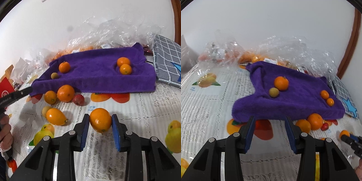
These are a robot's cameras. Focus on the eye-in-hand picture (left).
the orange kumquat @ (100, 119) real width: 2.9cm
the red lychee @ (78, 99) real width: 2.6cm
